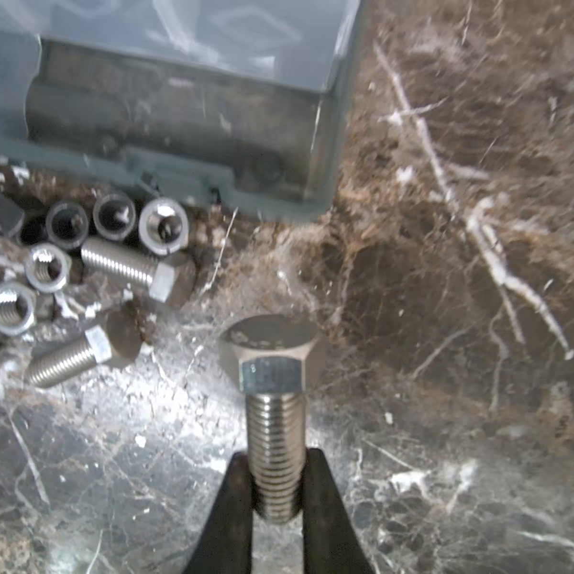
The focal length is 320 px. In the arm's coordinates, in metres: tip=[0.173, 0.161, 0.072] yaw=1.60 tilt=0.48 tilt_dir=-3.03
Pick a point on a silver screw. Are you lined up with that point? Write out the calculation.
Silver screw: at (287, 361)
Going straight down, the gripper lands at: (275, 467)
Gap right in the image ≈ 0.004 m
Gap up in the image ≈ 0.033 m
Image right, in the arm's axes = (cos(yaw), sin(yaw)) = (cos(1.60), sin(1.60)) = (-0.029, 1.000)
Image up, in the arm's axes = (-sin(yaw), cos(yaw)) = (-1.000, -0.029)
Move = gap right × image right + gap up × image up = 0.004 × (-0.029, 1.000) + 0.033 × (-1.000, -0.029) = (-0.033, 0.003) m
Goal = tip + move = (0.173, 0.161) + (-0.033, 0.003) = (0.140, 0.164) m
Length of the move = √((-0.033)² + 0.003²) = 0.033 m
Lined up (within 0.02 m)? 0.033 ≥ 0.02, so no
